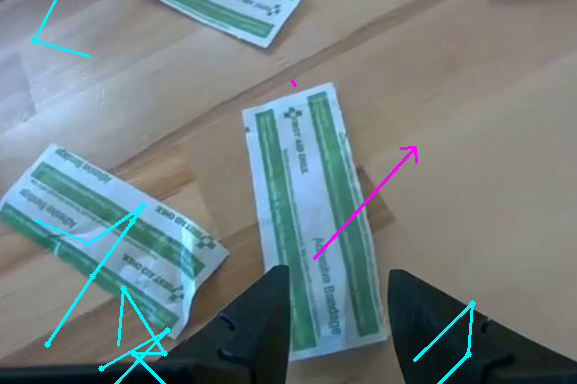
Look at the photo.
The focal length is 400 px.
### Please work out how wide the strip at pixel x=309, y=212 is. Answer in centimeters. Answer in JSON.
{"result_cm": 3.5}

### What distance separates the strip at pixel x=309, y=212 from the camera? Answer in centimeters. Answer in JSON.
{"result_cm": 12.8}

